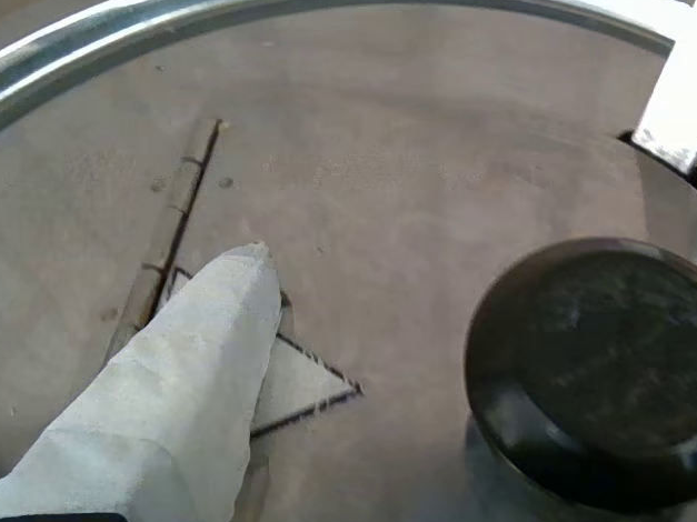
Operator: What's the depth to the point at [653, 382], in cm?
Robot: 9 cm
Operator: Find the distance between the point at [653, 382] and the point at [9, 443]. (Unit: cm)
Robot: 10 cm
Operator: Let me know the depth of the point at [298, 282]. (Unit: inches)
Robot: 5 in
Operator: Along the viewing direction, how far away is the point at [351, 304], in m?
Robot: 0.13 m
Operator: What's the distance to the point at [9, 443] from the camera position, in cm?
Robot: 13 cm
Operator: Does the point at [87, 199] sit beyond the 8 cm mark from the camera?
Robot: Yes
